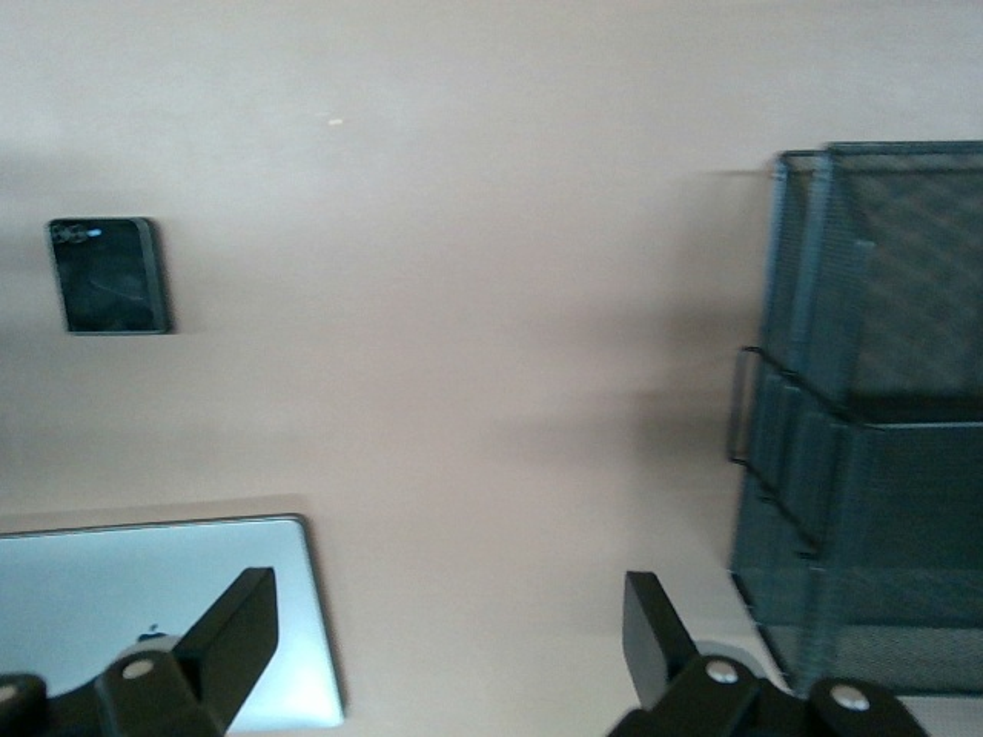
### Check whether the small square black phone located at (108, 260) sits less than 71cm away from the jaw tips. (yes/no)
yes

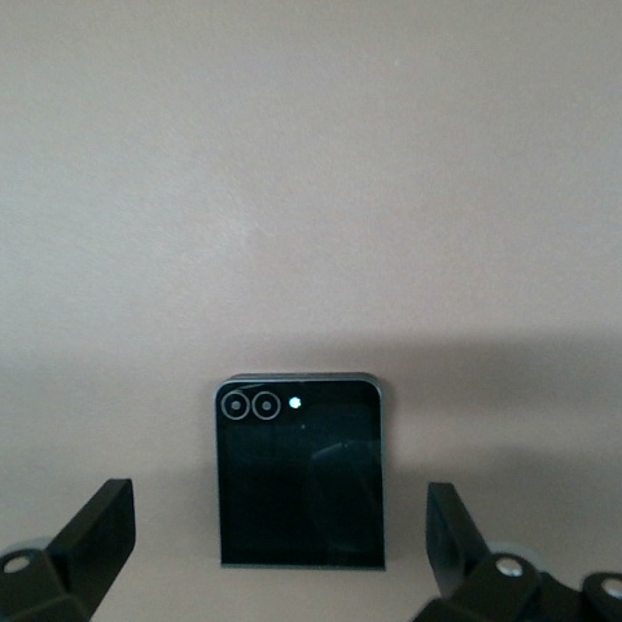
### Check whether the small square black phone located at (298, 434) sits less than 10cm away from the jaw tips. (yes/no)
yes

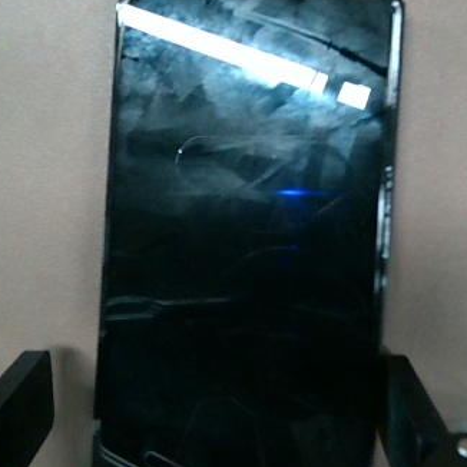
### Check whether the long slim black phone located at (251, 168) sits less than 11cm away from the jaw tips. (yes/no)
yes

